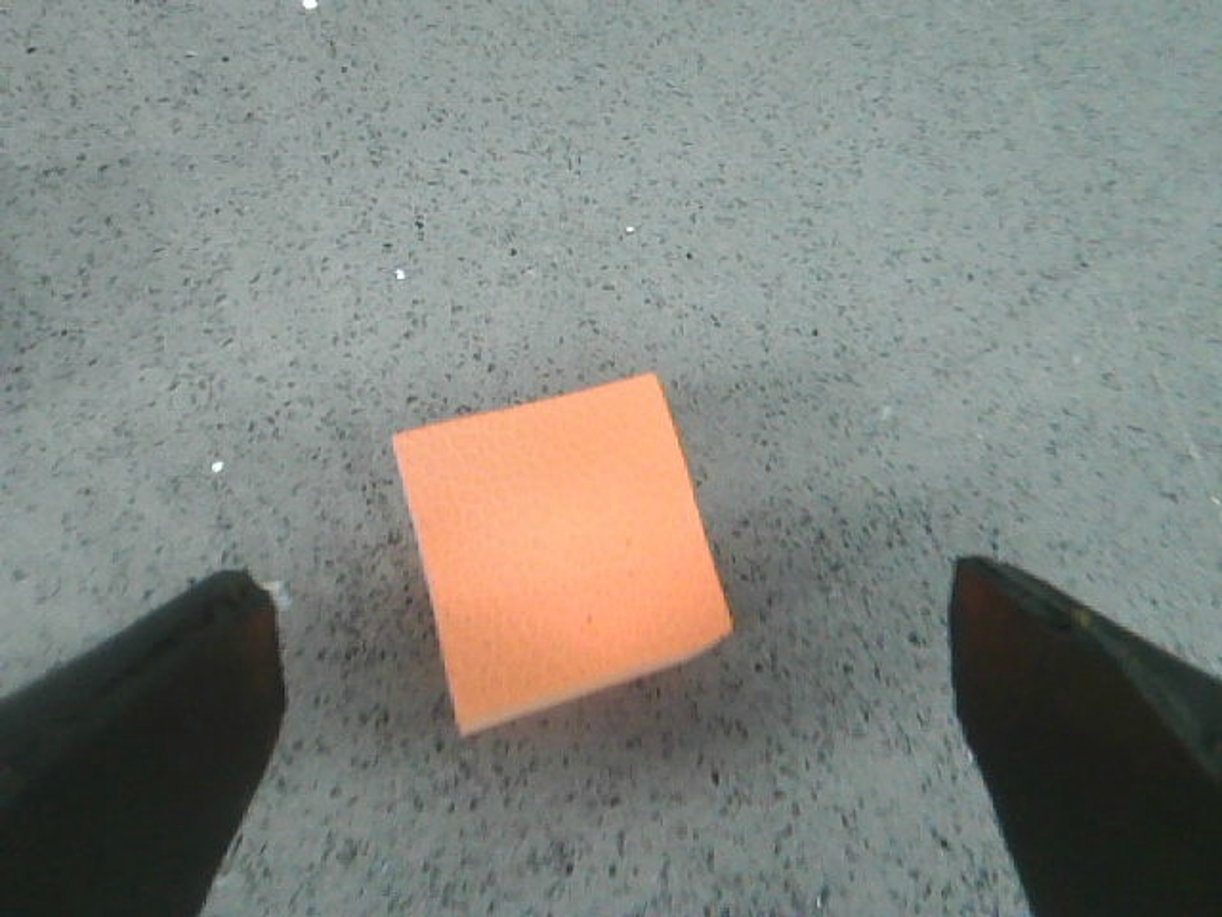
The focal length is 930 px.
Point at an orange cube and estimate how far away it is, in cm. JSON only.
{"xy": [575, 583], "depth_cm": 19.0}
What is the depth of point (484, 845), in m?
0.227
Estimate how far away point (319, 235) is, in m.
0.279
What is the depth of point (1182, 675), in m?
0.072
